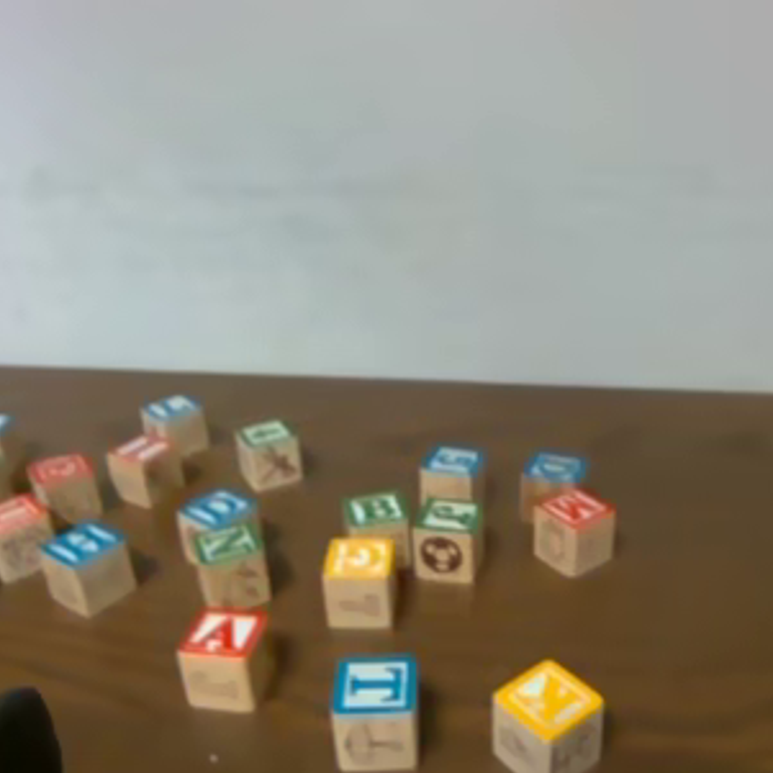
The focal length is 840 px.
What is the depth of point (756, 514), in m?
0.470
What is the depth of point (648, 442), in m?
0.548
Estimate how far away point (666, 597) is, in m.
0.405
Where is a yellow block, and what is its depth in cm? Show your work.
Position in the image: (550, 697)
Edges: (518, 678), (579, 722)
Span in the image = √((579 - 518)² + (722 - 678)²) = 75 px
Physical span ≈ 2.8 cm
Depth = focal length · physical span / span in the image = 840 · 2.8 / 75 = 31.4 cm
